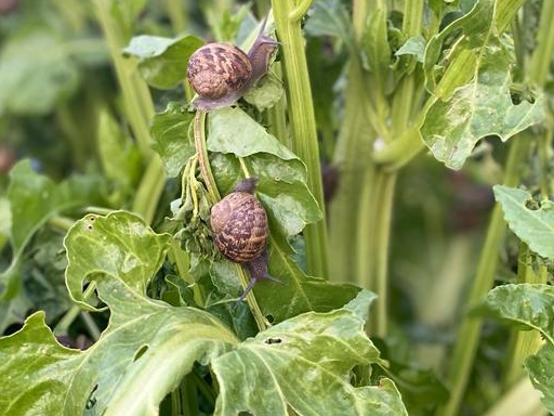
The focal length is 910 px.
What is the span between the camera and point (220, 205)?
37cm

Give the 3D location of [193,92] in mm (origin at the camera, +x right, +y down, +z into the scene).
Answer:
(-40, -56, 438)

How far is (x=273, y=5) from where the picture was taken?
393 mm

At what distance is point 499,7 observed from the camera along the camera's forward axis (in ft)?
1.26

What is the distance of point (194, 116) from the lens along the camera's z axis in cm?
40

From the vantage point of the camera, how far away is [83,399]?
0.37 metres

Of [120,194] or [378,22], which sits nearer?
[378,22]

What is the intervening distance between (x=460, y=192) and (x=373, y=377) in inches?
23.1

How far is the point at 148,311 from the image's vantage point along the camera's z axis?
1.24ft

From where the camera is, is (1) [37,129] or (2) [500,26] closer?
(2) [500,26]

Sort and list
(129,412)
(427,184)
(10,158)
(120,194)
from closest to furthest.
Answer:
(129,412), (120,194), (10,158), (427,184)

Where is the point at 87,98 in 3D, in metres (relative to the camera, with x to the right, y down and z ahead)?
(-0.18, -0.10, 0.86)

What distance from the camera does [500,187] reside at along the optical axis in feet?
1.27

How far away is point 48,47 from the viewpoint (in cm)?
84

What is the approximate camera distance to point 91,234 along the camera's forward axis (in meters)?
0.38

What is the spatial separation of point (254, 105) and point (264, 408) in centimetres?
13

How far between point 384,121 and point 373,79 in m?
0.02

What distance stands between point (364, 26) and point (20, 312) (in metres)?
0.25

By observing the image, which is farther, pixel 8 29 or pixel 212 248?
pixel 8 29

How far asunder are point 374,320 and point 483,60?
0.20 metres

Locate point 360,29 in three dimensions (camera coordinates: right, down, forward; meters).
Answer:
(0.04, -0.09, 0.47)

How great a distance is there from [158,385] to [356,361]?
0.08 metres

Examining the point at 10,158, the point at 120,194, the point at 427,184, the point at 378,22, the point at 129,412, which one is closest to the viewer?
the point at 129,412
